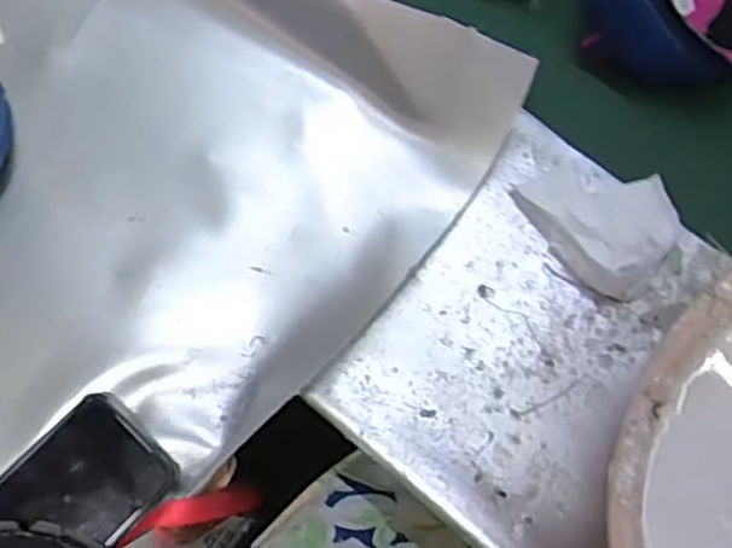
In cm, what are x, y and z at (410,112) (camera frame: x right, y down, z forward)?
(3.1, -11.3, 52.7)

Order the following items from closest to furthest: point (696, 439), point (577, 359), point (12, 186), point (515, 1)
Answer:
point (696, 439) < point (577, 359) < point (12, 186) < point (515, 1)

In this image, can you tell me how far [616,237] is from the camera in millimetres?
494

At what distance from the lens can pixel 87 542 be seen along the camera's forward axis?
0.445 metres

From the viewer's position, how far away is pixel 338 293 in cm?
50.0

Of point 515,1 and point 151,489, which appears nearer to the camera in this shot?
point 151,489

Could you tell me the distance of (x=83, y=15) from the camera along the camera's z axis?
594 millimetres

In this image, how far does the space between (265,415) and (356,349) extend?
0.085 metres

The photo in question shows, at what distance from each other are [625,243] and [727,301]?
123 mm

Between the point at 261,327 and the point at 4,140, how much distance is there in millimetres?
235

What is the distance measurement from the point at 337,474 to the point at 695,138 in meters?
0.348

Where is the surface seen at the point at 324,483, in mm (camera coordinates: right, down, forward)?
(-29, 144, 520)

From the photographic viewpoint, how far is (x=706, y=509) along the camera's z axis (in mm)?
409

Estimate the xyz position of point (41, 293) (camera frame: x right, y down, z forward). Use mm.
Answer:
(-222, 14, 515)

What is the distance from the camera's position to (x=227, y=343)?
0.503 m

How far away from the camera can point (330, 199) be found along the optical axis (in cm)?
52.7

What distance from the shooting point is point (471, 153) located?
1.701 ft

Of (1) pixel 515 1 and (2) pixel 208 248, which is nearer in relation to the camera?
(2) pixel 208 248

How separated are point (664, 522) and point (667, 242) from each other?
17.2 centimetres

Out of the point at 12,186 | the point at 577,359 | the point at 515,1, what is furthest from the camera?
the point at 515,1

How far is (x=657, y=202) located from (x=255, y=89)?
0.296 meters

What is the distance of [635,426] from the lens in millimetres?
355

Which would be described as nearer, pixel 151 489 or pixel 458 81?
pixel 151 489
